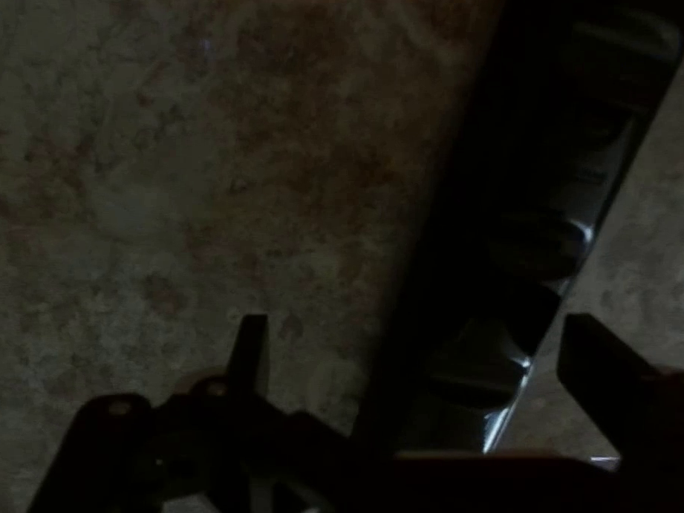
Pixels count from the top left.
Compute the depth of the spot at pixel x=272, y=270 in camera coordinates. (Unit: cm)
In camera coordinates, the spot at pixel x=272, y=270 has a depth of 16.9cm.
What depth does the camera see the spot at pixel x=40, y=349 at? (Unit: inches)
In this image, the depth of the spot at pixel x=40, y=349 is roughly 6.7in.
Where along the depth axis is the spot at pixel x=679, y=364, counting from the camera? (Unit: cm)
The z-distance from the camera to the spot at pixel x=679, y=364 is 20.7cm.
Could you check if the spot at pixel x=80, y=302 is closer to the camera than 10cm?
no
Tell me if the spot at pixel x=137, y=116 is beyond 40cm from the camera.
no
